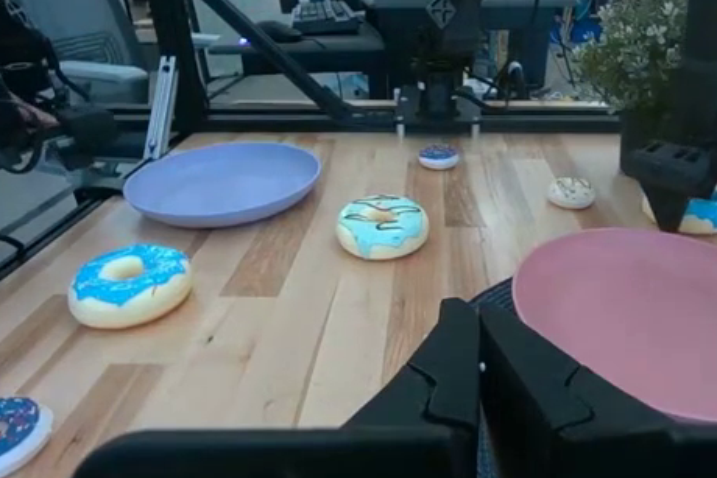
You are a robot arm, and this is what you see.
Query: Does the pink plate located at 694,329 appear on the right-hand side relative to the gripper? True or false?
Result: true
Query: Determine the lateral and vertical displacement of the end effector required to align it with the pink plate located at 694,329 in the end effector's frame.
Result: right: 16.6 centimetres, down: 12.2 centimetres
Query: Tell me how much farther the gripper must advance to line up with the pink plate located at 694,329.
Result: 19.5 centimetres
